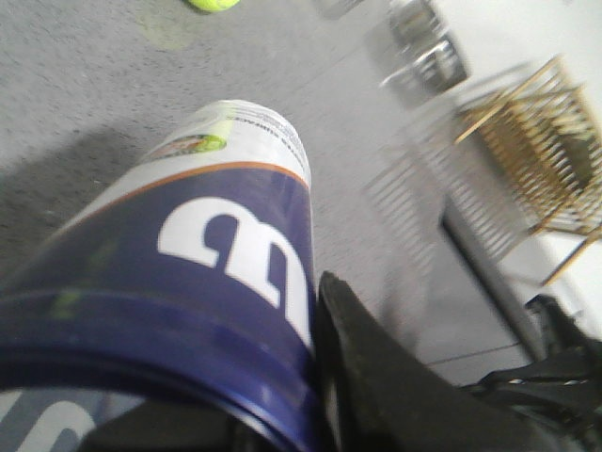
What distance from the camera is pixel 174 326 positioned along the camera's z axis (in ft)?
0.24

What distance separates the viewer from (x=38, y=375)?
69 millimetres

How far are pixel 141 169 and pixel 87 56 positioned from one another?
232mm

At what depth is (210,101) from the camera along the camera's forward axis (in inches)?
15.80

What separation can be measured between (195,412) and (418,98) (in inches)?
38.76

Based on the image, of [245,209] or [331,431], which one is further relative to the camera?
[245,209]

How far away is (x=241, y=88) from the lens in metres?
0.45

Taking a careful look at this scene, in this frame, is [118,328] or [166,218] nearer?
[118,328]

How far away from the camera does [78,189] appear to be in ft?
0.88

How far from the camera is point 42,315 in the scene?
72 millimetres

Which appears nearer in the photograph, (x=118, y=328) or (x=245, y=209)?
(x=118, y=328)

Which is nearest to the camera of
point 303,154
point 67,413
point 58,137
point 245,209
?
point 67,413

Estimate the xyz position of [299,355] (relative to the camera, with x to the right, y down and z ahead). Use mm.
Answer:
(0, 29, 88)

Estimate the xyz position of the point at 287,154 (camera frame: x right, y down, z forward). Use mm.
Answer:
(-5, -18, 169)

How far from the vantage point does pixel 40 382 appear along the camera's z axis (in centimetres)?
7.0

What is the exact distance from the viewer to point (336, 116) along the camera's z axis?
23.72 inches

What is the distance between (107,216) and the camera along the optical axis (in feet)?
0.32

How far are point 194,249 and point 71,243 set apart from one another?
0.076ft

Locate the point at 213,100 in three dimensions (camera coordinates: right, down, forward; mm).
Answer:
(-78, -92, 404)

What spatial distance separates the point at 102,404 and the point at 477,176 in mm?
1134

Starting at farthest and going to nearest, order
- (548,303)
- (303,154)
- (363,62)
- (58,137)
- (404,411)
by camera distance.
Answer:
(363,62) > (548,303) > (58,137) > (303,154) > (404,411)

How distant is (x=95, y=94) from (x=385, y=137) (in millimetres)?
493

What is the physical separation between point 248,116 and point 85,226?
10.3cm
